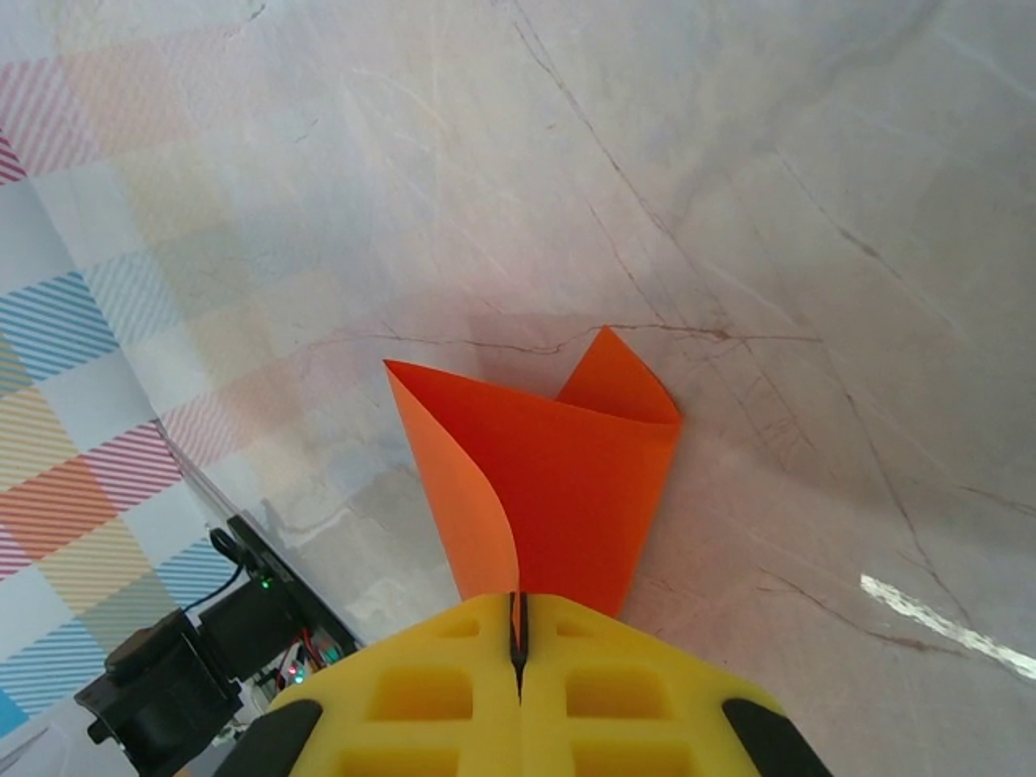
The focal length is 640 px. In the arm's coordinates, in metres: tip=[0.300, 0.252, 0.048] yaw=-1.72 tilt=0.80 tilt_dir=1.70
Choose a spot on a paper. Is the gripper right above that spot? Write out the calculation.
Paper: pixel (541, 486)
Spot straight below the gripper: (657, 502)
Error right in the image ≈ -0.013 m
Error up in the image ≈ 0.005 m
Image right, in the arm's axes = (cos(yaw), sin(yaw)) = (cos(-1.72), sin(-1.72)) = (-0.149, -0.989)
Image up, in the arm's axes = (-sin(yaw), cos(yaw)) = (0.989, -0.149)
Move = error right * image right + error up * image up = -0.013 * (-0.149, -0.989) + 0.005 * (0.989, -0.149) = (0.007, 0.012) m
Goal = tip + move = (0.300, 0.252) + (0.007, 0.012) = (0.307, 0.264) m
Length of the move = sqrt(0.007^2 + 0.012^2) = 0.014 m
Lined up (within 0.02 m)? 0.014 < 0.02, so yes
